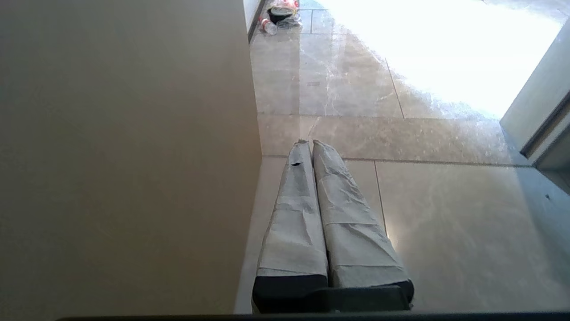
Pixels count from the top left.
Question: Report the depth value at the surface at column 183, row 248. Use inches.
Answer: The surface at column 183, row 248 lies at roughly 15.8 in from the camera.

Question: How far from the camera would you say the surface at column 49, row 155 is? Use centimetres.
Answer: The surface at column 49, row 155 is at a depth of 18.8 cm.

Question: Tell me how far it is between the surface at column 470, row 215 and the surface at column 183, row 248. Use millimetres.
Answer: The vector from the surface at column 470, row 215 to the surface at column 183, row 248 has a length of 840 mm.

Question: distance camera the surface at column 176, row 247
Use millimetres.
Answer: The surface at column 176, row 247 is at a depth of 380 mm.

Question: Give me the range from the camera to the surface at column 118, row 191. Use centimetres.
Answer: The z-distance from the camera to the surface at column 118, row 191 is 25.9 cm.

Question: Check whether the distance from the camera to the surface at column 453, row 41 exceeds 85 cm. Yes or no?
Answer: yes

